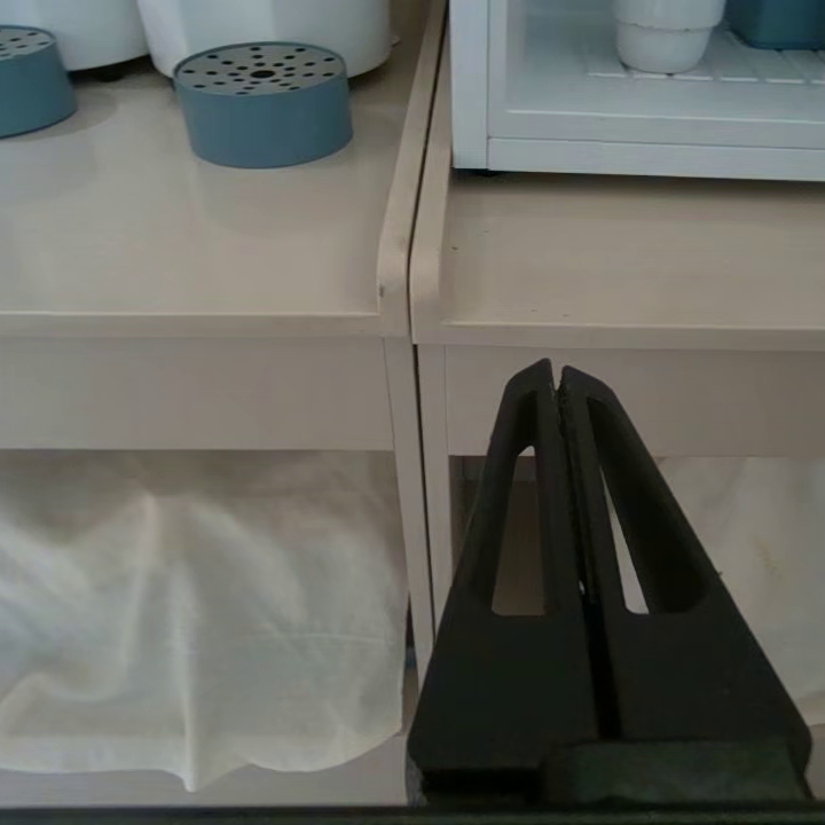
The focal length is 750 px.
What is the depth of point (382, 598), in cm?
69.7
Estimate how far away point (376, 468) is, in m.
0.69
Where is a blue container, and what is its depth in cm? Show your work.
Location: (259, 89)
Endpoints: (184, 112), (349, 97)
Apparent size = sqrt((349 - 184)^2 + (112 - 97)^2) = 166 px
True size: about 11.0 cm
Distance from the camera = focal length * true size / apparent size = 750 * 11.0 / 166 = 49.7 cm
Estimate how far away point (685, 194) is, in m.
0.48
